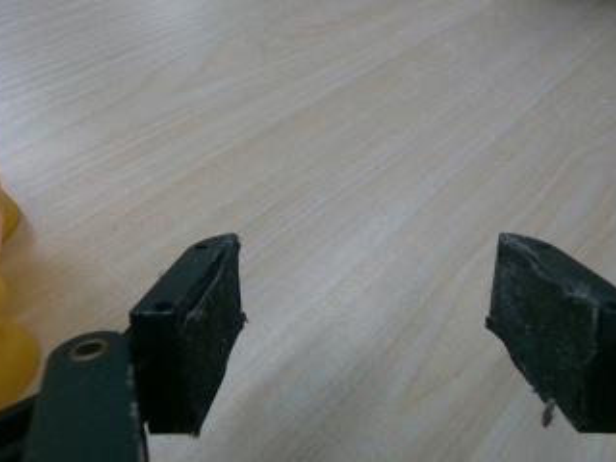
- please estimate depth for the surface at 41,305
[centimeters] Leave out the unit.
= 14.1
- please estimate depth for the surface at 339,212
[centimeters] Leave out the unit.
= 17.0
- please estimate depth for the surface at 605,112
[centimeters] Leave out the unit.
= 22.2
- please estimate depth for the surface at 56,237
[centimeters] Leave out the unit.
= 15.9
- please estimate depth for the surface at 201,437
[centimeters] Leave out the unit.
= 11.7
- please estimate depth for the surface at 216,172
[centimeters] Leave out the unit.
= 18.3
